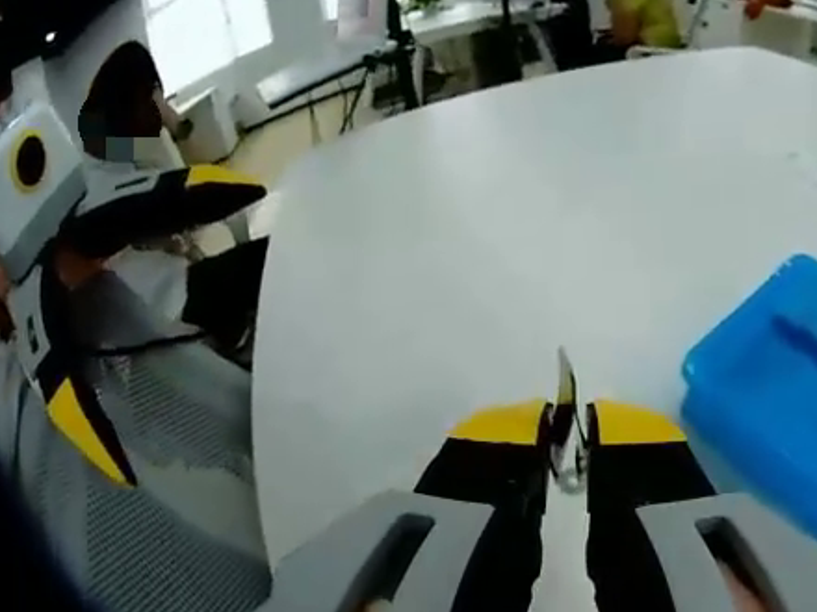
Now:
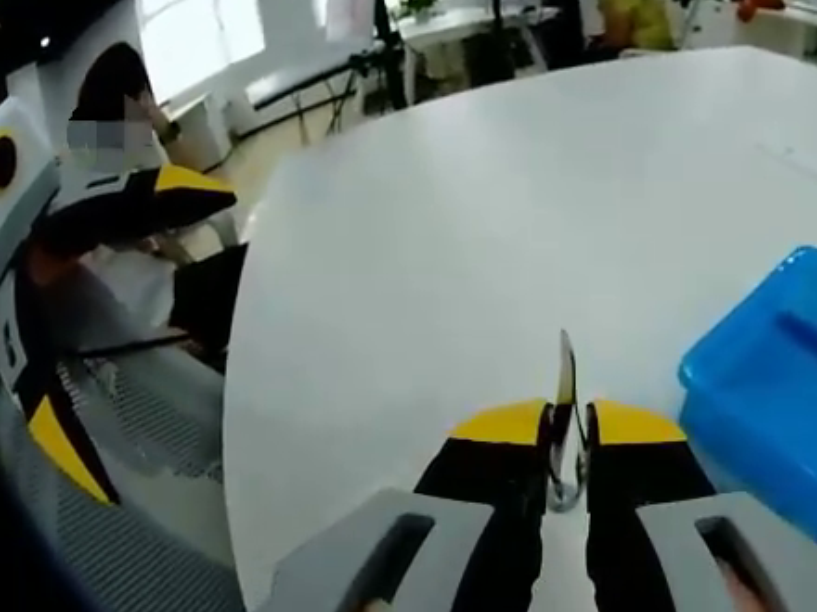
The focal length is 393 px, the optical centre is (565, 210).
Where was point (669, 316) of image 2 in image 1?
[671, 316]
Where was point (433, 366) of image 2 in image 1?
[451, 361]
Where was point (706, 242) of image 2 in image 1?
[708, 246]
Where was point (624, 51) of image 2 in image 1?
[632, 48]
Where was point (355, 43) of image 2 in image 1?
[367, 42]
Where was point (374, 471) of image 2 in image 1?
[395, 460]
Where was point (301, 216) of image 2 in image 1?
[317, 214]
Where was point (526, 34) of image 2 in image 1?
[534, 29]
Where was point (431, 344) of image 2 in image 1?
[449, 340]
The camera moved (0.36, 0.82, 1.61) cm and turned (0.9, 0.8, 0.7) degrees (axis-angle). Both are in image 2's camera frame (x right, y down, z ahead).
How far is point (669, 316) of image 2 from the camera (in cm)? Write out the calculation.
Match in image 1: (671, 316)
Lens distortion: small
Corrected for the turn = (671, 316) rotated by (-0.9, -0.8, -0.7) degrees = (667, 321)
Parallax in y = 321 − 316 = 5 px, too small to triangulate
Estimated depth ≈ 23.4 cm
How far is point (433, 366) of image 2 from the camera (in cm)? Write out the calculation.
Match in image 1: (451, 361)
Lens distortion: too large to triangulate
Estimated depth ≈ 21.1 cm
